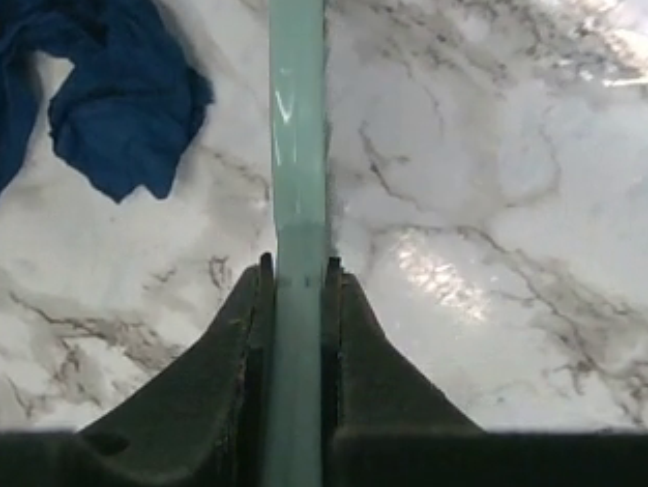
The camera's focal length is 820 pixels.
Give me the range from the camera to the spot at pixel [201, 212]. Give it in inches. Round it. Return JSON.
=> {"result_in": 11}
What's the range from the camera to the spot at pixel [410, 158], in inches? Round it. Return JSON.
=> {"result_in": 11}
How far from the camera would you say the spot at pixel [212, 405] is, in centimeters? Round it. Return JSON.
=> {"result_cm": 9}
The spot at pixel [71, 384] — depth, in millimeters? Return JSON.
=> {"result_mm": 321}
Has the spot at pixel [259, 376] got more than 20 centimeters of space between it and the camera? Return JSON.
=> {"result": false}
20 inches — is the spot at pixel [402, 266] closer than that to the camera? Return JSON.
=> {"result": true}
